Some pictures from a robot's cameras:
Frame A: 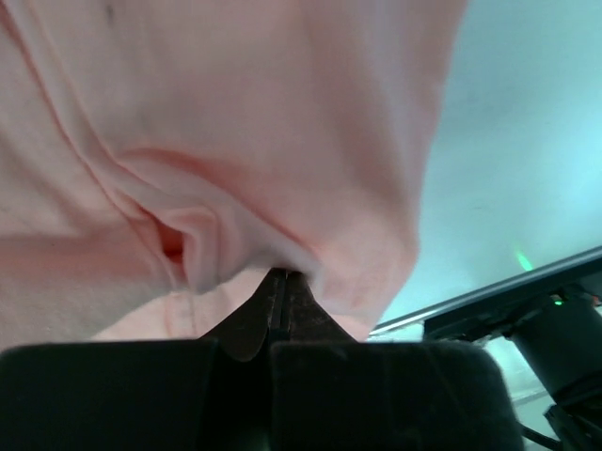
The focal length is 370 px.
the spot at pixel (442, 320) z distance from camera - 25.8 cm.
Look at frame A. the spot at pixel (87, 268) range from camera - 11.8 cm.
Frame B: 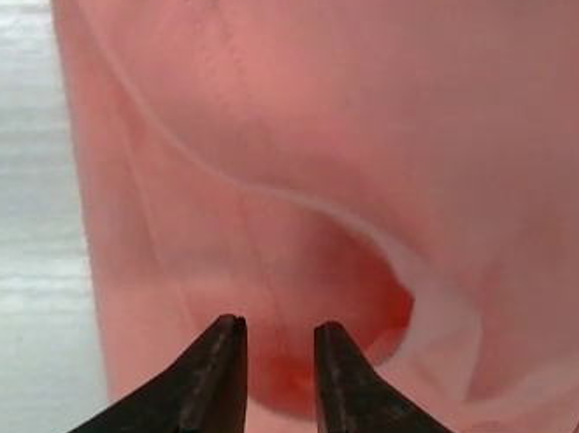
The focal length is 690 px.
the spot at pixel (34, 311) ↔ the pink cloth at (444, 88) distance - 12.4 cm.
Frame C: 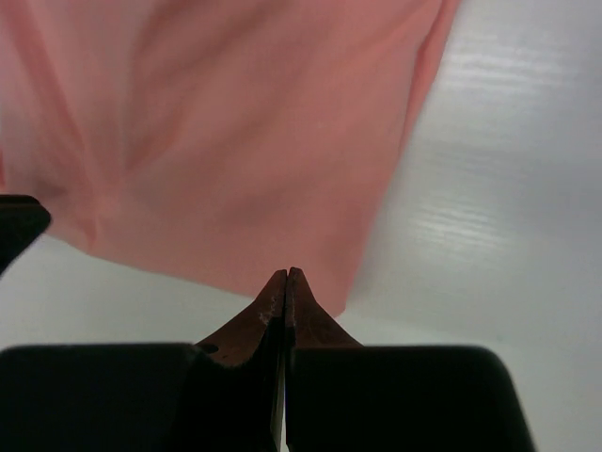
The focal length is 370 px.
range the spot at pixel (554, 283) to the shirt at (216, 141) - 19.3 cm.
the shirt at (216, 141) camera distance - 19.4 cm.
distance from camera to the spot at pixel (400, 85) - 16.6 cm.
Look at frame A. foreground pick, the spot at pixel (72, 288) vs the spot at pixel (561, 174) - The spot at pixel (72, 288).
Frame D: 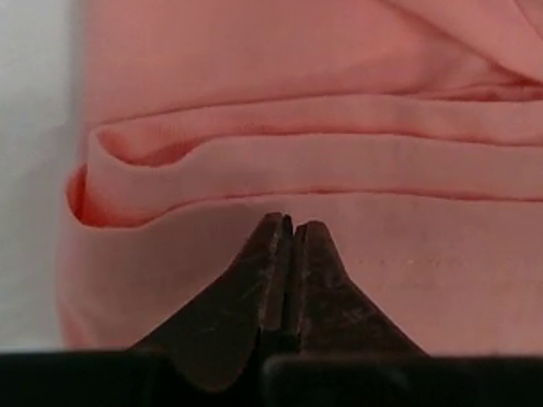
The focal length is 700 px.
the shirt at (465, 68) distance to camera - 15.9 cm.
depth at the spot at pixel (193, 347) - 8.0 cm.
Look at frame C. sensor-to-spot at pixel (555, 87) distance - 16.0 cm.
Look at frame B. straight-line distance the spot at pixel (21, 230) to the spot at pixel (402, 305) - 10.3 cm.
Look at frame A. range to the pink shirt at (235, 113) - 9.9 cm.
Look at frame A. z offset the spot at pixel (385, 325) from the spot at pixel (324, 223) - 11.1 cm.
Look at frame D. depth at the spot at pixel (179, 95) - 14.6 cm.
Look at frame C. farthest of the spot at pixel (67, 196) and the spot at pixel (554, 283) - The spot at pixel (67, 196).
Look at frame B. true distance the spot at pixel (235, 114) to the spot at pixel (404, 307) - 6.9 cm.
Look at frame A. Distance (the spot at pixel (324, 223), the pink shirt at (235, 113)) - 5.3 cm.
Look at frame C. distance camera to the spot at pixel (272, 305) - 10.3 cm.
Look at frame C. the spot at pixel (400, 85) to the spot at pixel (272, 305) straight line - 11.9 cm.
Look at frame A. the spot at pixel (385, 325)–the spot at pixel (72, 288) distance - 18.7 cm.
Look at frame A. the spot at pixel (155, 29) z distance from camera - 8.1 cm.
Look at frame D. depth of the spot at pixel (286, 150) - 15.0 cm.
